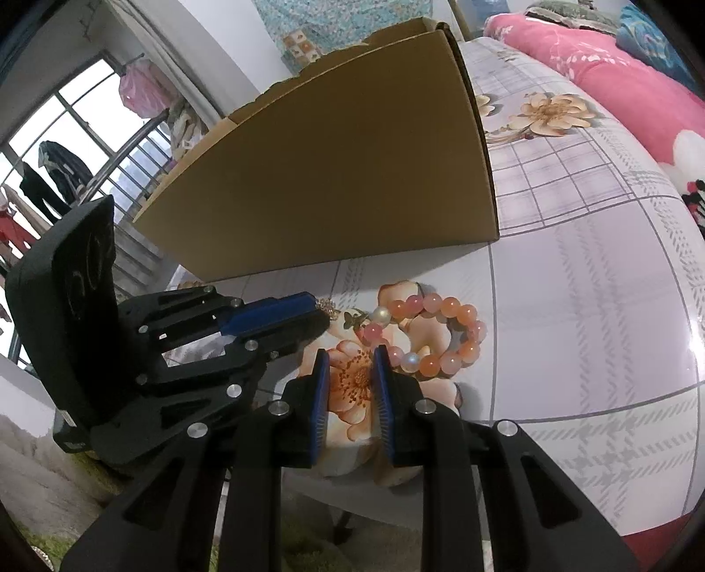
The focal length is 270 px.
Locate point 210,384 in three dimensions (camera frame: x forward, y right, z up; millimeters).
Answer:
(101, -60, -40)

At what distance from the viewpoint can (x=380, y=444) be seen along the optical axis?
110 mm

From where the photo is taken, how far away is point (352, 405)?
0.128 meters

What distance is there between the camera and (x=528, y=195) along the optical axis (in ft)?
0.436

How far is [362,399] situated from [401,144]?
0.119 meters

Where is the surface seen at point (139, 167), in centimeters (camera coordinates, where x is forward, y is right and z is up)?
(179.0, -199.2, 117.6)

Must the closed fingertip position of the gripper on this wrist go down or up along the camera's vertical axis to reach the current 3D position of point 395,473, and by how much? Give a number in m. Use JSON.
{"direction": "down", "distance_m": 0.045}

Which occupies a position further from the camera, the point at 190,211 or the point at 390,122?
the point at 190,211

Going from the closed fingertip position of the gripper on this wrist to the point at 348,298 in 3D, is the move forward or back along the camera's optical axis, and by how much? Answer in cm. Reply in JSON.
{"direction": "forward", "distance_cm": 3.7}

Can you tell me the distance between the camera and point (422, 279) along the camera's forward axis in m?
0.148

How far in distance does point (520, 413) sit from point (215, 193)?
0.194 meters

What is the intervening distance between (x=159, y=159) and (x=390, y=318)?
116.30 inches

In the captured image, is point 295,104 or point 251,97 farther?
point 251,97

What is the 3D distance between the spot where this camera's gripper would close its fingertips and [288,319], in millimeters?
43

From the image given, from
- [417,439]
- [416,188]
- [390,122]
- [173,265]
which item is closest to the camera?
[417,439]

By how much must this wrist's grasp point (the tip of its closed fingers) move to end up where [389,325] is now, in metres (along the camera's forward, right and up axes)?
(0.013, 0.020, 0.018)

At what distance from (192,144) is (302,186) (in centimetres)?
190.5

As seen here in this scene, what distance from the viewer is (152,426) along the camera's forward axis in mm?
74

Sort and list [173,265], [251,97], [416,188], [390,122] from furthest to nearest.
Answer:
[173,265] > [251,97] > [416,188] > [390,122]

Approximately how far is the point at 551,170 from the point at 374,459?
7.76 inches

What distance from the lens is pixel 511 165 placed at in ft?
0.500

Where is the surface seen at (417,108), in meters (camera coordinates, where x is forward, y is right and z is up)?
(0.081, 0.025, 0.067)

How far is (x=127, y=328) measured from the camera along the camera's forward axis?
0.373 ft

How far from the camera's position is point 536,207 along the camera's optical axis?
4.95 inches

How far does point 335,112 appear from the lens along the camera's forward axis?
89mm

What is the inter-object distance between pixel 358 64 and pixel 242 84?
1.902m

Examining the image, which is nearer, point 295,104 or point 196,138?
point 295,104
